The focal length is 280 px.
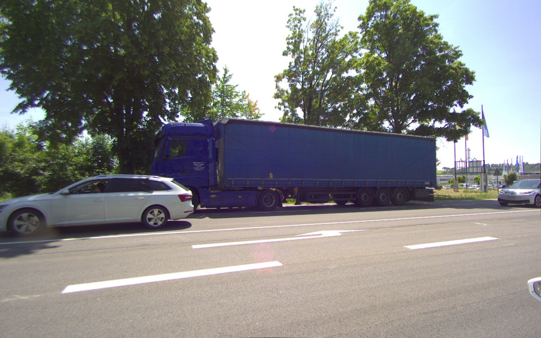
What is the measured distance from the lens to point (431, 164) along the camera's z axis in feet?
57.3

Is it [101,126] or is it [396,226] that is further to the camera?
[101,126]

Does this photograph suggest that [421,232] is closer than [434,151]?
Yes

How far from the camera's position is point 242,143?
1240 cm

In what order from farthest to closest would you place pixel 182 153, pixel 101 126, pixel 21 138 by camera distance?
pixel 21 138 > pixel 101 126 > pixel 182 153

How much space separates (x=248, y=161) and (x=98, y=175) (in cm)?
1269

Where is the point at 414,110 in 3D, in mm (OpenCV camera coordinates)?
(13238, -5446, 25827)

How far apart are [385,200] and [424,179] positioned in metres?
3.31

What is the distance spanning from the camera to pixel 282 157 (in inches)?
520

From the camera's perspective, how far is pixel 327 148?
46.7ft

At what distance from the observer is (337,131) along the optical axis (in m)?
14.5

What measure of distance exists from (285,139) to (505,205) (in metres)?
12.3

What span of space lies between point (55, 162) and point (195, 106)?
32.3 feet

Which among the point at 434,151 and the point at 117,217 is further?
the point at 434,151

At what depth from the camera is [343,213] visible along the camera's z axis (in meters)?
11.3

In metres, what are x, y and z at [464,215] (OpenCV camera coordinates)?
(7.42, 1.65, 10.74)

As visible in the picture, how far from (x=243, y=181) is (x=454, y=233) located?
7.99 meters

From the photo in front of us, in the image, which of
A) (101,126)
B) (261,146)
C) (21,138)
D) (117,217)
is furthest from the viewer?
(21,138)

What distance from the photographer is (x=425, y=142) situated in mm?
17187

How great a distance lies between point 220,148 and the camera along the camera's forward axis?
12066 millimetres

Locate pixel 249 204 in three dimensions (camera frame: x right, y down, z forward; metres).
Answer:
(-1.07, 1.47, 12.63)

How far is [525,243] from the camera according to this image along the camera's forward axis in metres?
6.25

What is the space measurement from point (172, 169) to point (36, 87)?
7067 millimetres
